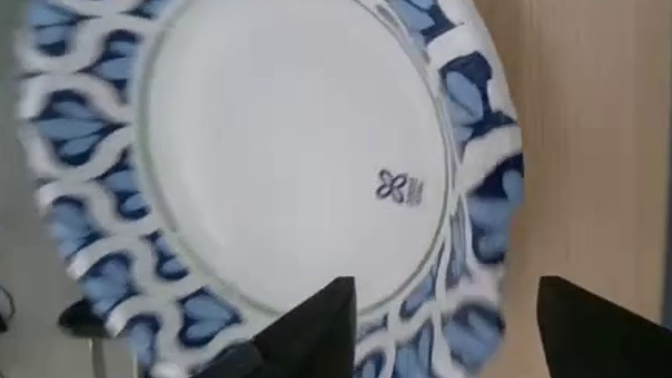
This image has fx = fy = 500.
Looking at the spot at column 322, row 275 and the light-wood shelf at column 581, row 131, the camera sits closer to the light-wood shelf at column 581, row 131.
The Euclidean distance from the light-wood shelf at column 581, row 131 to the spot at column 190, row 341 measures 16.1 centimeters.
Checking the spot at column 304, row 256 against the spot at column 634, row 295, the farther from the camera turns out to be the spot at column 304, row 256.
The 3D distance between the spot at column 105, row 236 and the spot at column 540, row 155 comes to 16.3 centimeters.
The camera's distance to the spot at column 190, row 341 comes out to 20.0 centimeters.
